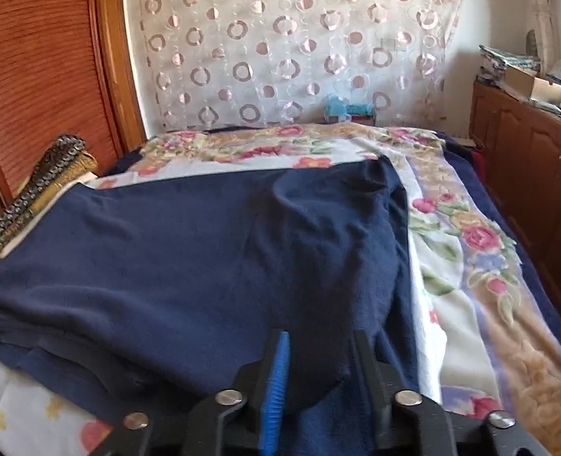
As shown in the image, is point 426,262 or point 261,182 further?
point 426,262

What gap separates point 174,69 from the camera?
2.016 m

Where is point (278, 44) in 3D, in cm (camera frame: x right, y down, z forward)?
(-5.0, -122.8, 183.1)

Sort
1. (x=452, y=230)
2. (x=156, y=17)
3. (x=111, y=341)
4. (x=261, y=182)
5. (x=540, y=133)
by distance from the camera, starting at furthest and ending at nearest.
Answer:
(x=156, y=17), (x=540, y=133), (x=452, y=230), (x=261, y=182), (x=111, y=341)

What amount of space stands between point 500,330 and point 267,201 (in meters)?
0.516

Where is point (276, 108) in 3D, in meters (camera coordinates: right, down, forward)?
(-0.045, -0.841, 2.095)

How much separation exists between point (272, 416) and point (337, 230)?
0.182 m

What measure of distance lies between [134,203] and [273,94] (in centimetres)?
189.7

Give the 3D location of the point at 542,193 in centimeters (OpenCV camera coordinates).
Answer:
(113.6, -19.5, 101.4)

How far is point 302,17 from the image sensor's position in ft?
5.561

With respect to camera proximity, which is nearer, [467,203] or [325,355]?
[325,355]

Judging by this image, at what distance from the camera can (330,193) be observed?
0.952 feet

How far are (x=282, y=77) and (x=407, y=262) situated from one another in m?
2.037

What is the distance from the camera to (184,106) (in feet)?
7.156

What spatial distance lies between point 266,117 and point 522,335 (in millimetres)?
2045

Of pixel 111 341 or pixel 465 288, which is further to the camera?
pixel 465 288

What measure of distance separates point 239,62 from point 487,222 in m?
1.859

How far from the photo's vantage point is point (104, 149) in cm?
132.1

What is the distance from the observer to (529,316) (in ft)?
1.548

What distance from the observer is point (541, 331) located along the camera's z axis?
17.10 inches

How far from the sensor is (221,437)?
5.9 centimetres

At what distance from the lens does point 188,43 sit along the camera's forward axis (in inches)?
74.40

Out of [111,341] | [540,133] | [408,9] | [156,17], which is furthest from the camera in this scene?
[156,17]
